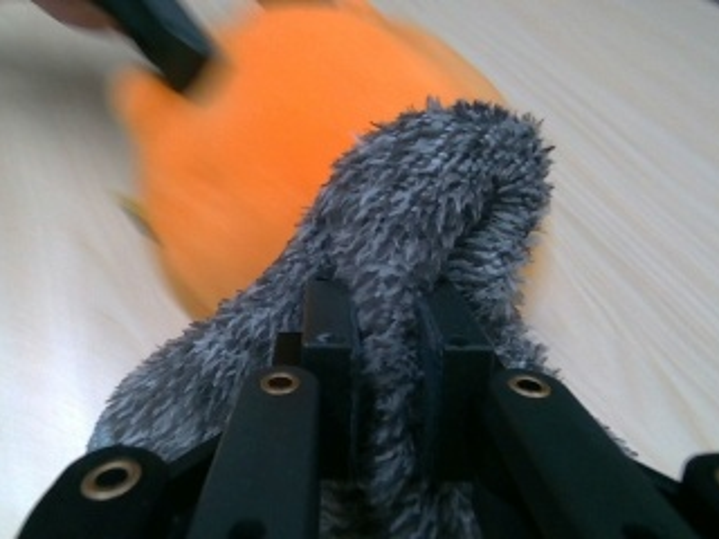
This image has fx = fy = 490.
- the grey fuzzy cloth located at (425, 203) camera depth: 9.0 cm
- the spot at (695, 495) to the grey fuzzy cloth located at (425, 203) dist: 5.6 cm
- the spot at (695, 495) range from camera: 5.6 cm
- nearer the camera, the spot at (717, 113) or the spot at (160, 337): the spot at (160, 337)
- distance camera to the spot at (248, 266): 13.0 cm
- depth at the spot at (66, 68): 27.8 cm
- depth of the spot at (605, 268): 23.6 cm
- lens-to-spot at (443, 434) distance: 7.6 cm
